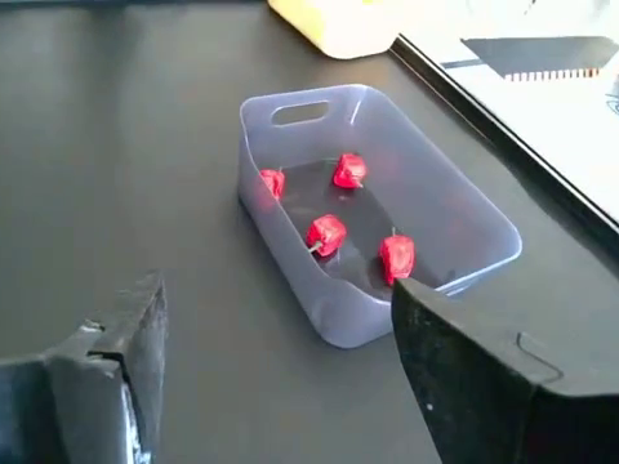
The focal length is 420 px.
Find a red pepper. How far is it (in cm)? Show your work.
Location: (326, 232)
Edges: (310, 227), (341, 243)
Size in pixels = √((341 - 310)² + (243 - 227)²) = 35 px
True size ≈ 2.8 cm
Depth = focal length × true size / size in pixels = 420 × 2.8 / 35 = 33.6 cm
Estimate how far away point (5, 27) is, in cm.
48.8
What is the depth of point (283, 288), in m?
0.327
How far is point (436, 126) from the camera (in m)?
0.507
